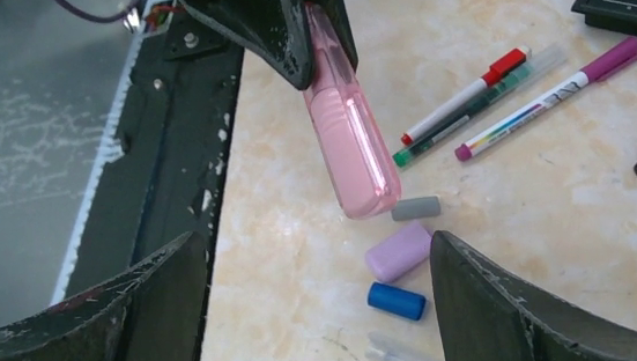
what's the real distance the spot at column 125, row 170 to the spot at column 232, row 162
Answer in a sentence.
The distance is about 9.9 centimeters.
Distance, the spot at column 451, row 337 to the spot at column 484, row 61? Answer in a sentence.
My estimate is 29.0 centimeters.
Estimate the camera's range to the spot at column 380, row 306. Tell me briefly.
28.9 centimeters, roughly.
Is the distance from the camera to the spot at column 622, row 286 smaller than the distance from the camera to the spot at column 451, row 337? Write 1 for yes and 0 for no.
0
